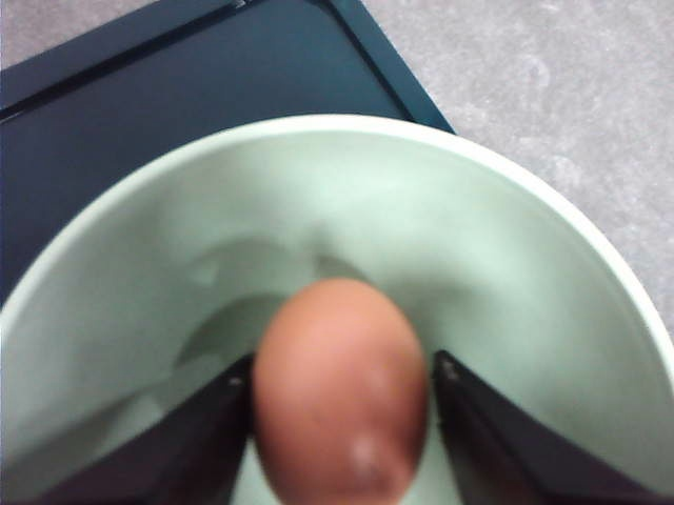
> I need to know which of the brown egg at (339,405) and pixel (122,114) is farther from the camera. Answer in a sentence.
I'd go with pixel (122,114).
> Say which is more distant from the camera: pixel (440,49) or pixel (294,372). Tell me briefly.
Pixel (440,49), by depth.
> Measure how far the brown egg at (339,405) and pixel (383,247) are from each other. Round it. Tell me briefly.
Close to 2 inches.
